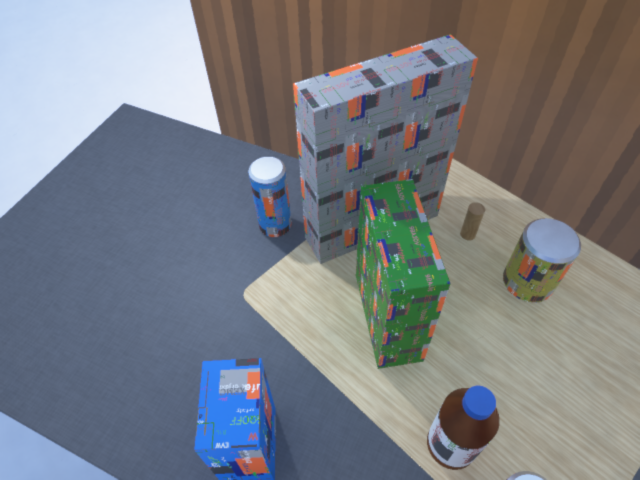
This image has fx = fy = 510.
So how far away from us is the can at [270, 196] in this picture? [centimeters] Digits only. 73.8
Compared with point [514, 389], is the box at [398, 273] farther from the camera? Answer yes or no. No
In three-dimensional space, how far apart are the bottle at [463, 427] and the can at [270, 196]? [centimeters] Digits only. 40.0
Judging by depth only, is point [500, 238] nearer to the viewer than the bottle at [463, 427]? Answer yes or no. No
